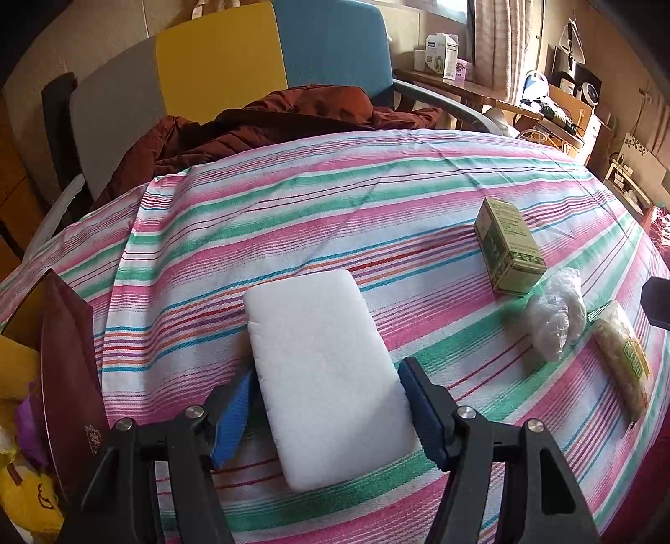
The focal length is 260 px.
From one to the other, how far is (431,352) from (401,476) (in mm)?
65

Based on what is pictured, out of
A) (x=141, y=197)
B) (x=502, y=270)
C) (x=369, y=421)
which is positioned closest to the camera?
(x=369, y=421)

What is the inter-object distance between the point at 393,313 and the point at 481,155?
0.973 feet

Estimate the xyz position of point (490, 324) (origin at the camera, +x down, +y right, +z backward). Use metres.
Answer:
(0.019, 0.098, -0.133)

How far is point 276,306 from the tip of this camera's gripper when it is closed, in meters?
0.04

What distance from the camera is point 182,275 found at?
6.19 inches

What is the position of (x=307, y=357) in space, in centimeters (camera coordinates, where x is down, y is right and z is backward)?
(2.7, -0.9, -10.4)

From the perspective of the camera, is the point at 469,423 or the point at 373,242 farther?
the point at 373,242

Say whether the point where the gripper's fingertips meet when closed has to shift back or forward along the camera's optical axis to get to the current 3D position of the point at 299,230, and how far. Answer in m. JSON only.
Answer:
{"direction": "forward", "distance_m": 0.048}

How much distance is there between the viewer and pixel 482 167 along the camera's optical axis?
0.25m

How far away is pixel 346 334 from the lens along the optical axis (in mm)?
111

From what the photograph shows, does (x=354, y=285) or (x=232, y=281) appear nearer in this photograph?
(x=354, y=285)

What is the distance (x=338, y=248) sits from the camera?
6.62 inches

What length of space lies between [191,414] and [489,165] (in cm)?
37.7

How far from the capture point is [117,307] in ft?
0.47

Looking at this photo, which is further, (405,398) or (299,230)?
(299,230)

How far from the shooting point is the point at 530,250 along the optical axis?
129 millimetres

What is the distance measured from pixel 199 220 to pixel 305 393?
171 mm

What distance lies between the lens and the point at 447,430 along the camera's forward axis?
6.7cm

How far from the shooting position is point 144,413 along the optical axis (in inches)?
4.34

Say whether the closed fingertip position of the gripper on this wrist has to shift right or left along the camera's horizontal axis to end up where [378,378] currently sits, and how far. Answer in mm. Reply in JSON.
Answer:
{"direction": "right", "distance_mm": 20}

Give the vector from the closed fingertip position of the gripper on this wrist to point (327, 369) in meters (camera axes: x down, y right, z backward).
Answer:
(-0.004, 0.000, 0.030)

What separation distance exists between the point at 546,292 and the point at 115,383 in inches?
10.61

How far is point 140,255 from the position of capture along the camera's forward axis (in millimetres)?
180

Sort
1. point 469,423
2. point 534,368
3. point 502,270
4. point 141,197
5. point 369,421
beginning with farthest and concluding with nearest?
point 141,197 > point 502,270 > point 534,368 > point 369,421 > point 469,423

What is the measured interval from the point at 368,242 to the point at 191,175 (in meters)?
0.23

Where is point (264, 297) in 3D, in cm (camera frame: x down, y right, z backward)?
(0.3, -3.1, -12.1)
